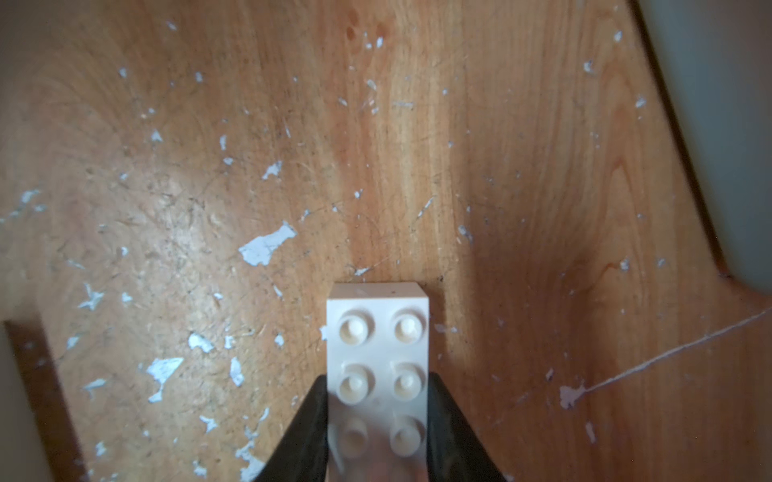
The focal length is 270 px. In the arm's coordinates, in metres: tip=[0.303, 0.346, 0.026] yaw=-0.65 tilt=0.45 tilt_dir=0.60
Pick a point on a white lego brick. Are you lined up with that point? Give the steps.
White lego brick: at (378, 334)
Spot straight below the gripper: (380, 390)
Offset right in the picture ≈ -0.002 m
Offset up in the picture ≈ 0.022 m
Picture right, in the arm's axes = (cos(yaw), sin(yaw)) = (cos(-0.65), sin(-0.65)) = (0.796, -0.605)
Picture up, in the arm's axes = (-sin(yaw), cos(yaw)) = (0.605, 0.796)
Move = offset right * picture right + offset up * picture up = -0.002 * (0.796, -0.605) + 0.022 * (0.605, 0.796) = (0.012, 0.019) m
Target = tip + move = (0.303, 0.346) + (0.012, 0.019) = (0.315, 0.365) m
Length of the move = sqrt(0.012^2 + 0.019^2) = 0.022 m
Lined up (within 0.02 m)? 0.022 >= 0.02, so no
